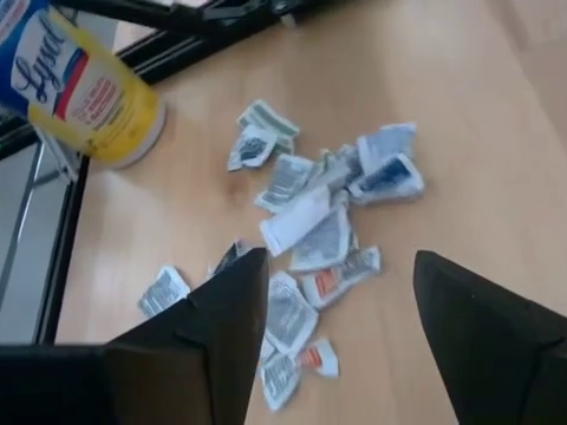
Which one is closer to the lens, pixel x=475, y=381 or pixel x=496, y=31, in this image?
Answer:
The closer one is pixel x=475, y=381.
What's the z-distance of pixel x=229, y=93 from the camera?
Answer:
About 0.424 metres.
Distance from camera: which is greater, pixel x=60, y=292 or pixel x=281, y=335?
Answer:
Pixel x=60, y=292, I'd say.
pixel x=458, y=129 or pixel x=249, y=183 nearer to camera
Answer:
Going with pixel x=458, y=129.
